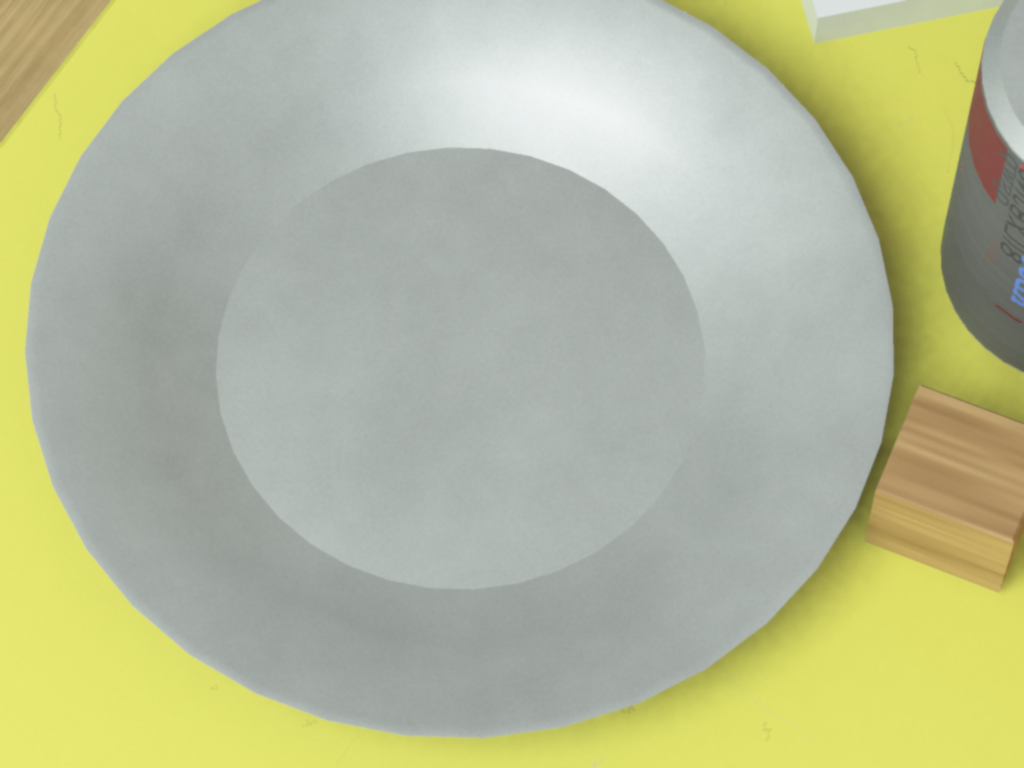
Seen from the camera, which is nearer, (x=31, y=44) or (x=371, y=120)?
(x=371, y=120)

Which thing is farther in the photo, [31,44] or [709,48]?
[31,44]

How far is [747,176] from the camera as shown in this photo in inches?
42.16

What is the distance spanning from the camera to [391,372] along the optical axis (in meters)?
1.058

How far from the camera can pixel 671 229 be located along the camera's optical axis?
3.527 feet

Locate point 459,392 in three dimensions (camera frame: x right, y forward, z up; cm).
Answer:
(-1.4, 105.6, -0.2)

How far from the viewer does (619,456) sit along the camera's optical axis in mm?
1048

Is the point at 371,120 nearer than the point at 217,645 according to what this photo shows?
No

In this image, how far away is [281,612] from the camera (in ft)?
3.345

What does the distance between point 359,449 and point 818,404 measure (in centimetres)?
12.0

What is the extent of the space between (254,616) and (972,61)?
0.258 meters

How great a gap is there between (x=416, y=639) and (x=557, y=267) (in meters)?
0.115

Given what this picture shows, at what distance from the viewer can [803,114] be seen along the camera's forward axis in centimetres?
106.8

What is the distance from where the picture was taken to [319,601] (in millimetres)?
1025

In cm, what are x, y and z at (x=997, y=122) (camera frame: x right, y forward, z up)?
(11.8, 97.4, 6.4)

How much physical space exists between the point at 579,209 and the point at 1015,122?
0.151 metres

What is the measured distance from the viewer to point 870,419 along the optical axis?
3.382 feet
